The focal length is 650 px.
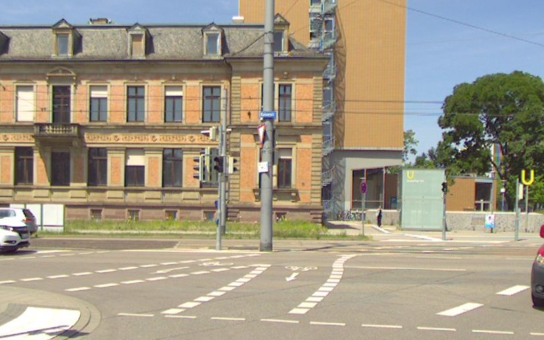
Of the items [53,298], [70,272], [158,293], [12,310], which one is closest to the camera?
[12,310]

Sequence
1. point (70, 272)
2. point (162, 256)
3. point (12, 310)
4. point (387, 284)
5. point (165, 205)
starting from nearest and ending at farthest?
point (12, 310), point (387, 284), point (70, 272), point (162, 256), point (165, 205)

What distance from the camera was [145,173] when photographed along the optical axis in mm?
43728

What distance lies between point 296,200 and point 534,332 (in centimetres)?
3487

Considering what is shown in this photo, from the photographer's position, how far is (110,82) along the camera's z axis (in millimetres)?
43934

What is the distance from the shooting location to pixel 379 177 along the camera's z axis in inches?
2978

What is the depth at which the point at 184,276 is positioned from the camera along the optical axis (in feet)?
45.8

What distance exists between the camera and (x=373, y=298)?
1103 centimetres

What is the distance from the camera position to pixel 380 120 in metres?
72.0

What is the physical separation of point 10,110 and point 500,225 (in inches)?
1422

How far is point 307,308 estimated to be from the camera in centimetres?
1005

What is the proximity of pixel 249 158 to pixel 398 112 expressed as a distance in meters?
32.7

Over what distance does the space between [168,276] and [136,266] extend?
7.24ft

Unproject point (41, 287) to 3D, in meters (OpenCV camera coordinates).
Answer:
(-4.54, 2.20, 12.31)

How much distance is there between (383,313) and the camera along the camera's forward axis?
9632 millimetres

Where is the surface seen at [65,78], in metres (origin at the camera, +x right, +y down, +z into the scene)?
(-14.19, -6.08, 43.88)

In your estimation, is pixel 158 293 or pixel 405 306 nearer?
pixel 405 306

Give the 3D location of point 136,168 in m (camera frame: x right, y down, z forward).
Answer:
(-10.60, -0.16, 49.95)

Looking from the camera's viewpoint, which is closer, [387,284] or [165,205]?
[387,284]

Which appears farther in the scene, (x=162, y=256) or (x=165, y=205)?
(x=165, y=205)

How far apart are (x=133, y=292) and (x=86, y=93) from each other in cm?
3451

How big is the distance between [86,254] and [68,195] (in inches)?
1024

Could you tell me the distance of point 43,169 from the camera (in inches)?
1710
